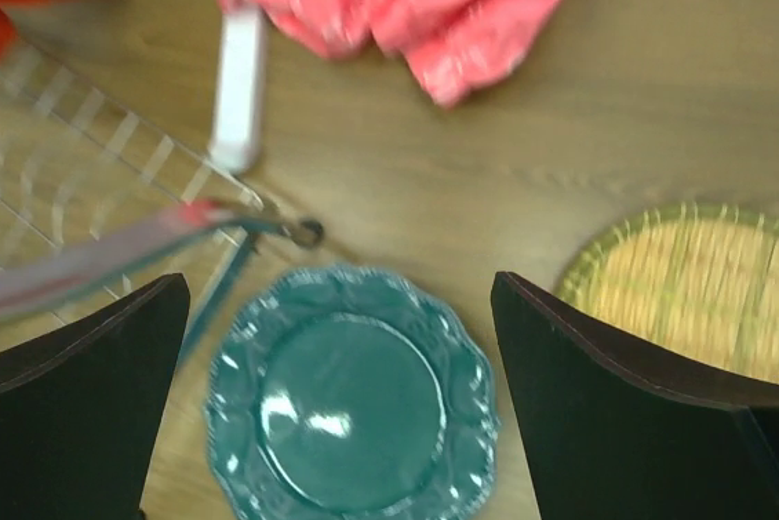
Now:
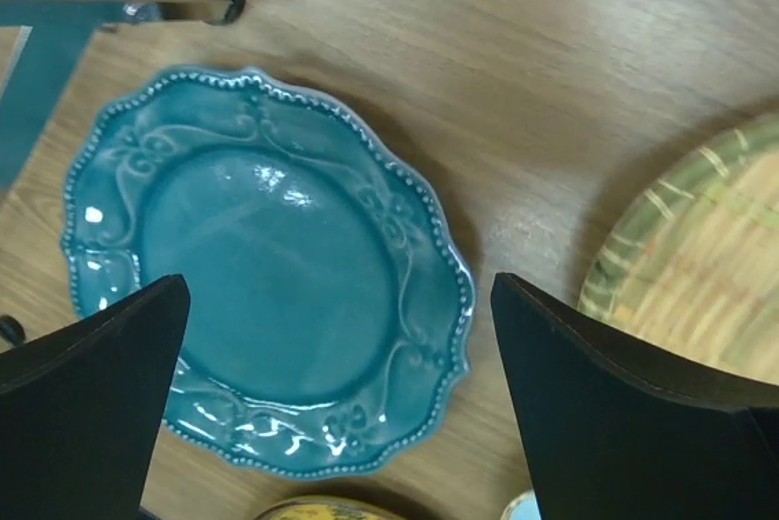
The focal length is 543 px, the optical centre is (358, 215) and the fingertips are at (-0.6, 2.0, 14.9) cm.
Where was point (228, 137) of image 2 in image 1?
[321, 308]
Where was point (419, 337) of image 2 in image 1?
[463, 412]
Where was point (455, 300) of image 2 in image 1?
[479, 372]
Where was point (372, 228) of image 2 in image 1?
[419, 347]
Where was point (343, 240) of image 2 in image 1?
[401, 361]
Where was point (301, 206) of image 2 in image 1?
[371, 345]
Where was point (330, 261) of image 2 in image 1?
[395, 379]
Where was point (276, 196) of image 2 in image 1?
[354, 342]
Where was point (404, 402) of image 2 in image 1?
[465, 469]
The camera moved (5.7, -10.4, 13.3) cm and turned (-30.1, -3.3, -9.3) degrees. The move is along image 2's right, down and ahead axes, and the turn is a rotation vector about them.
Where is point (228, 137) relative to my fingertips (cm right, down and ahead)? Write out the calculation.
Match in image 1: (321, 308)
Lens distortion: small
Without the rotation = (321, 308) rotated by (30.1, 3.3, 9.3) degrees = (361, 10)
Shift in x = 361 - 228 = 133 px
Pixels from centre = 361 - 358 = 3 px
Depth = (focal length × move right - pixels from centre × move ahead) / shift = (543 × 5.7 - 3 × 13.3) / 133 = (3095.1 - 39.9) / 133 = 3055.2 / 133 = 23.0 cm
Right of the camera = (x - centre x) × depth / focal length = (228 - 358) × 23.0 / 543 = -5.5 cm
Down from the camera = (y - centre y) × depth / focal length = (137 - 215) × 23.0 / 543 = -3.3 cm
From the fingertips = (right, down, depth) - fingertips = (-5.5, -3.3, 23.0) - (-0.6, 2.0, 14.9) = (-4.9, -5.3, 8.1) cm
Between the fingers? no
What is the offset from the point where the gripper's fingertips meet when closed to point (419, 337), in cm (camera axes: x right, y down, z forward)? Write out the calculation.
Match in image 1: (463, 412)
Lens distortion: small
Without the rotation = (463, 412) rotated by (30.1, 3.3, 9.3) degrees = (481, 136)
Shift in y = 136 - 337 = -201 px
Pixels from centre = 136 - 215 = -79 px
Depth = (focal length × move down - pixels from centre × move ahead) / shift = (543 × (-10.4) - (-79) × 13.3) / (-201) = (-5647.2 - (-1050.7)) / (-201) = -4596.5 / (-201) = 22.9 cm
Right of the camera = (x - centre x) × depth / focal length = (419 - 358) × 22.9 / 543 = 2.6 cm
Down from the camera = (y - centre y) × depth / focal length = (337 - 215) × 22.9 / 543 = 5.1 cm
From the fingertips = (right, down, depth) - fingertips = (2.6, 5.1, 22.9) - (-0.6, 2.0, 14.9) = (3.2, 3.1, 8.0) cm
Between the fingers? no
